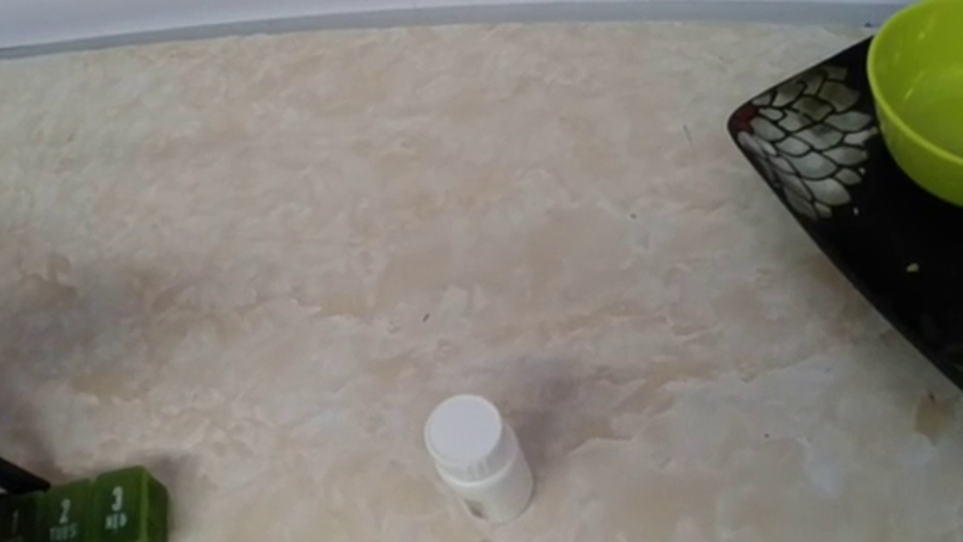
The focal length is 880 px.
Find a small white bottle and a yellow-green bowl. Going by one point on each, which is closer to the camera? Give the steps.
Small white bottle: at (473, 446), depth: about 31.2 cm
Yellow-green bowl: at (939, 52), depth: about 37.5 cm
Compare the depths: 31.2 < 37.5
Closer to the camera: small white bottle
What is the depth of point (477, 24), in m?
0.527
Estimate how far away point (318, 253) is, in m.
0.459
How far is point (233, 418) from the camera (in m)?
0.418
